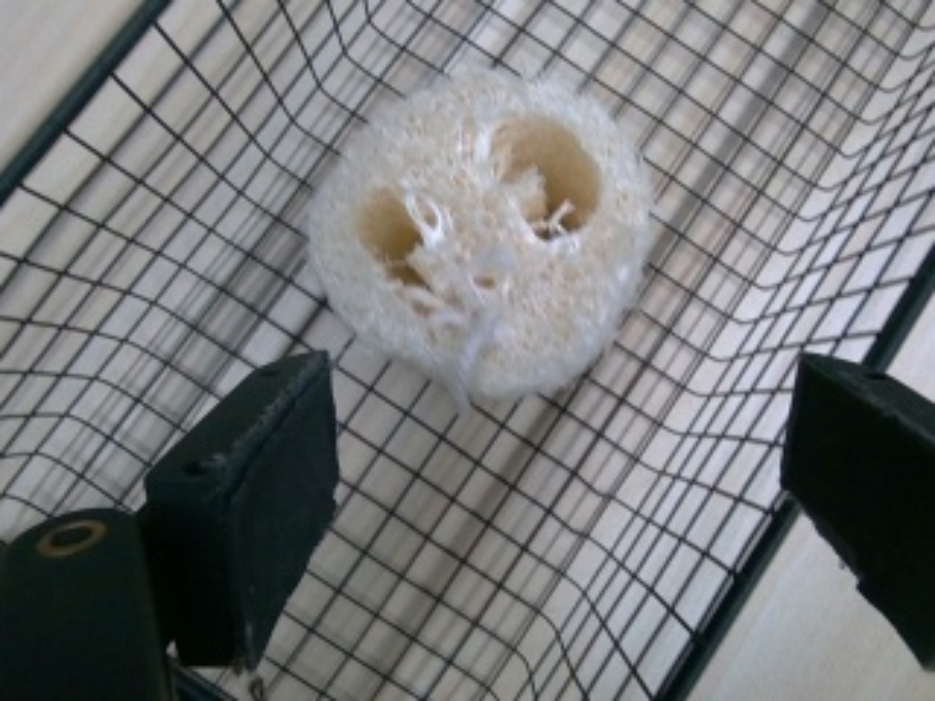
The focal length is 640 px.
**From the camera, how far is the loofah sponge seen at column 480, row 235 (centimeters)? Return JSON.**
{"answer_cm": 11.0}

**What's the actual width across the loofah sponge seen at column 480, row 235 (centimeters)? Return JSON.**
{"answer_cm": 5.8}

